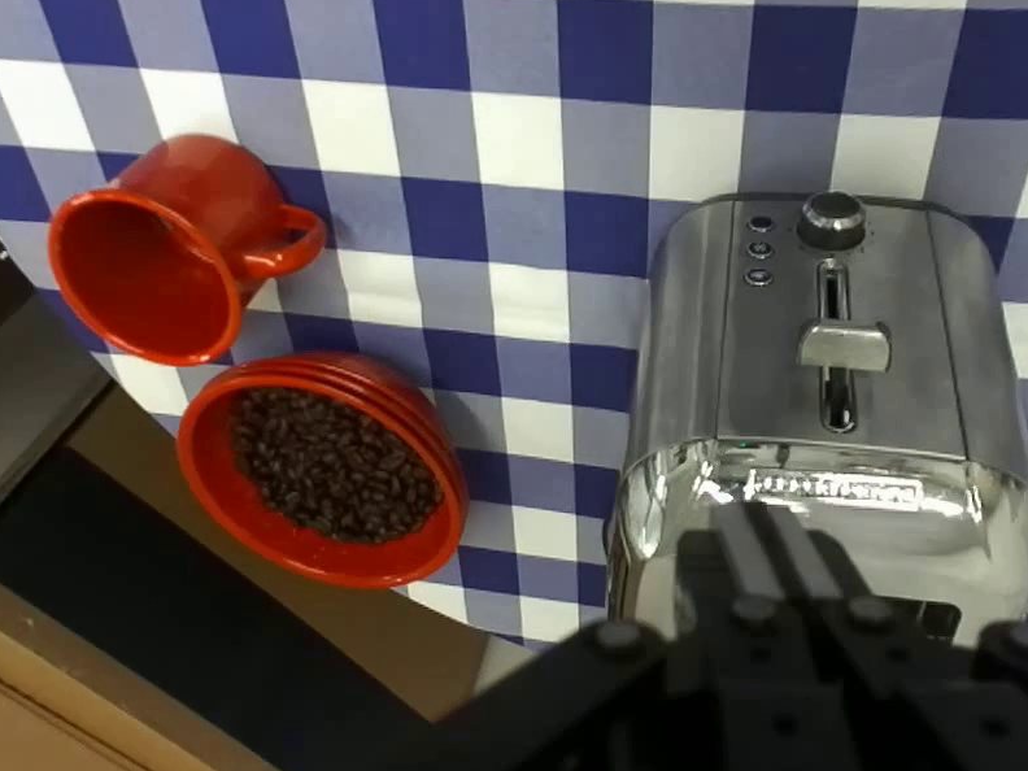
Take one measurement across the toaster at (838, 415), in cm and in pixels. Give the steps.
Real size ≈ 13.6 cm
Opposite edges: (632, 410), (1024, 421)
Size in pixels = √((1024 - 632)² + (421 - 410)²) = 392 px
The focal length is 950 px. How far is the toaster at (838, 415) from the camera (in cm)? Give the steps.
Distance from the camera = focal length × real size / size in pixels = 950 × 13.6 / 392 = 33.0 cm
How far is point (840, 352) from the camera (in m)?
0.316
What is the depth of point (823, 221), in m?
0.379
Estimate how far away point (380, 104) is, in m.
0.440
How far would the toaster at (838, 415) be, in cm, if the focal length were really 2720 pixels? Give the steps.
Distance from the camera = focal length × real size / size in pixels = 2720 × 13.6 / 392 = 94.4 cm
